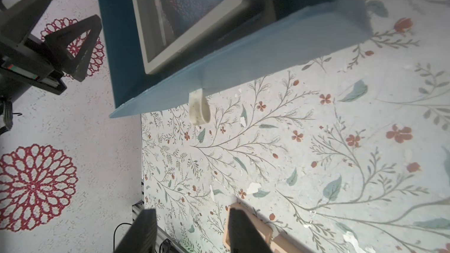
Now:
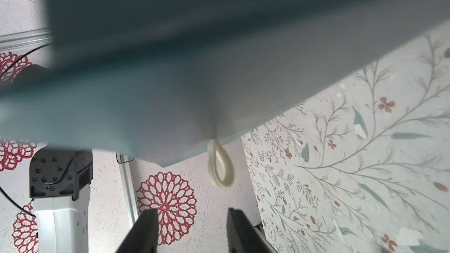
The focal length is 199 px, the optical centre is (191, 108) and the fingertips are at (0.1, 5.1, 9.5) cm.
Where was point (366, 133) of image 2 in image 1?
[246, 123]
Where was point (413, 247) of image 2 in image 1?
[254, 193]
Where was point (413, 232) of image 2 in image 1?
[256, 184]
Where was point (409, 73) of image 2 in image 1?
[276, 89]
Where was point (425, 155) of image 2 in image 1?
[272, 138]
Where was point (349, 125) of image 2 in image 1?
[237, 117]
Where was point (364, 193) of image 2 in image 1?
[235, 163]
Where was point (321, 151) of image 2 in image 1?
[214, 134]
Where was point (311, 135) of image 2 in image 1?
[209, 122]
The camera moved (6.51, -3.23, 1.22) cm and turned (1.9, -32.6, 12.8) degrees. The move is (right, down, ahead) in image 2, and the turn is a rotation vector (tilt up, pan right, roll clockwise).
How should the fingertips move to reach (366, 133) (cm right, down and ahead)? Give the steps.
Match in image 1: (246, 123)
Lens distortion: small
With the camera's turn undone = (246, 123) rotated by (-1.9, 32.6, -12.8) degrees = (416, 103)
Parallax in x = 416 − 366 = 50 px
Pixels from centre = 416 − 191 = 225 px
Depth = (focal length × move right − pixels from centre × move ahead) ÷ parallax = (199 × 6.51 − 225 × 1.22) ÷ 50 = (1295.49 − 274.5) ÷ 50 = 1020.99 ÷ 50 = 20.4 cm
Right of the camera ≈ 17.9 cm
Down from the camera ≈ 2.4 cm
From the fingertips = (right, down, depth) − fingertips = (17.9, 2.4, 20.4) − (0.1, 5.1, 9.5) = (17.8, -2.7, 10.9) cm
Between the fingers? no
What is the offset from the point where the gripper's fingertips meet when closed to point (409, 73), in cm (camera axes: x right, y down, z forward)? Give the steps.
Match in image 1: (276, 89)
Lens distortion: small
With the camera's turn undone = (276, 89) rotated by (-1.9, 32.6, -12.8) degrees = (468, 39)
Parallax in x = 468 − 409 = 59 px
Pixels from centre = 468 − 191 = 277 px
Depth = (focal length × move right − pixels from centre × move ahead) ÷ parallax = (199 × 6.51 − 277 × 1.22) ÷ 59 = (1295.49 − 337.94) ÷ 59 = 957.55 ÷ 59 = 16.2 cm
Right of the camera ≈ 17.9 cm
Down from the camera ≈ -2.7 cm
From the fingertips = (right, down, depth) − fingertips = (17.9, -2.7, 16.2) − (0.1, 5.1, 9.5) = (17.8, -7.8, 6.7) cm
Between the fingers? no
